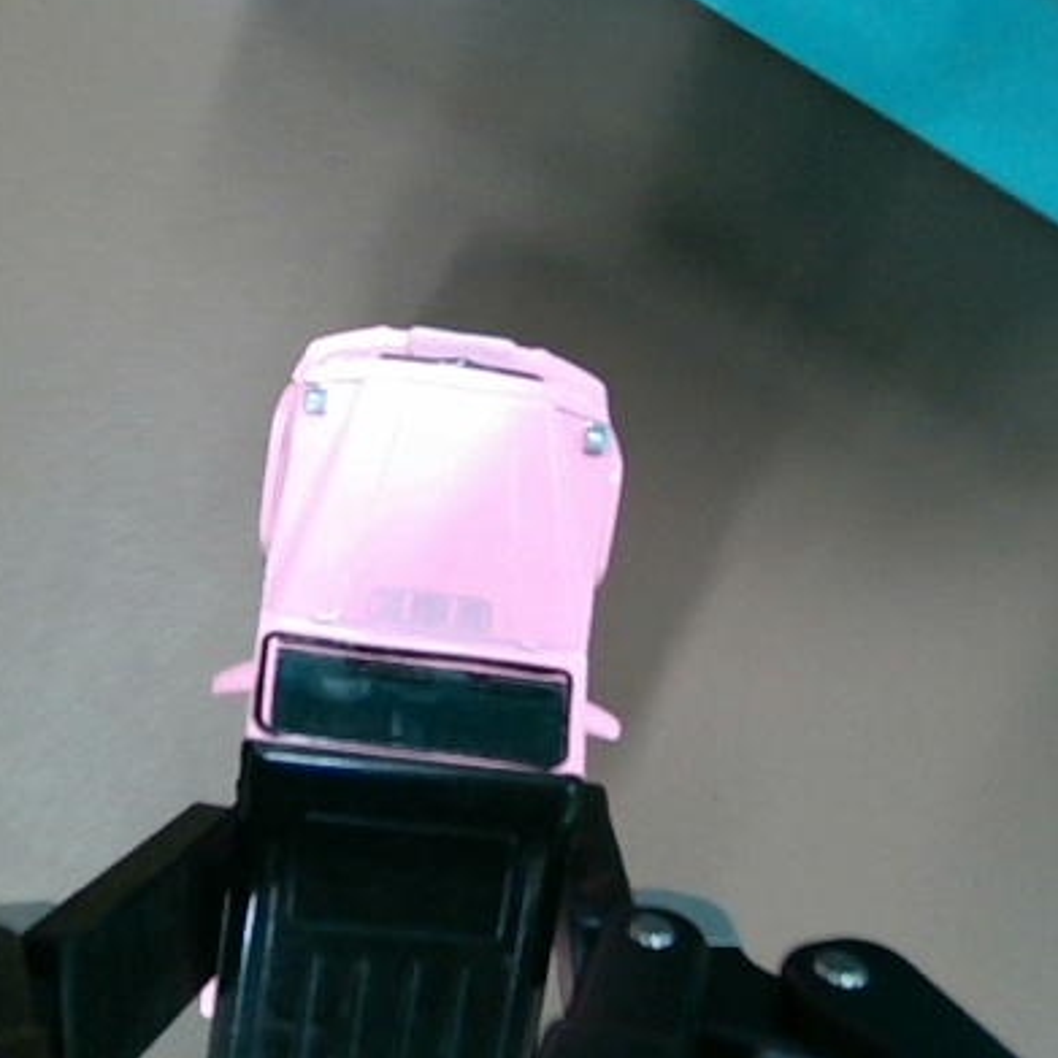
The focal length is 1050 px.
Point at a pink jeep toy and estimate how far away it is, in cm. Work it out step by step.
Pixel: (442, 474)
Edges: (411, 753), (455, 333)
Span in pixels = sqrt((455 - 411)^2 + (753 - 333)^2) = 422 px
True span ≈ 5.6 cm
Depth = focal length * true span / span in pixels = 1050 * 5.6 / 422 = 13.9 cm
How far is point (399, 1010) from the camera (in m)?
0.134
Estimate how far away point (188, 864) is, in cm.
13.5
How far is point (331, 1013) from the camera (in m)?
0.133
